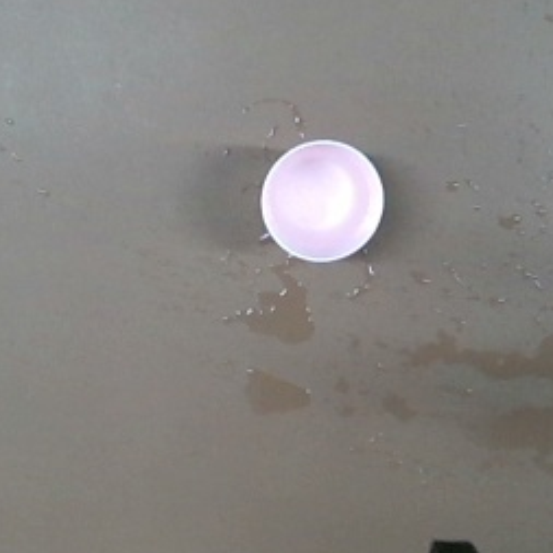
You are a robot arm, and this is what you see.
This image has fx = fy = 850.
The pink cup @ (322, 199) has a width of 8.0 cm.
